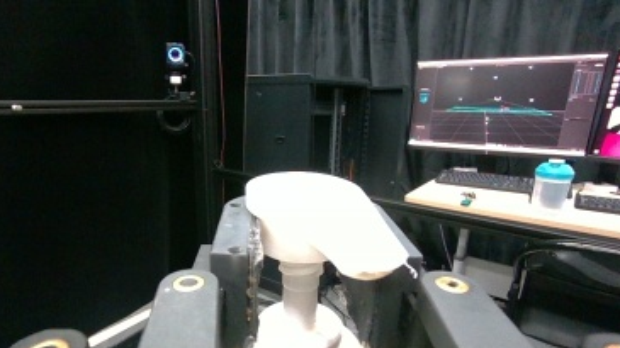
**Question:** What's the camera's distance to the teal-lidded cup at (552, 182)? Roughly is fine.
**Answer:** approximately 103 centimeters

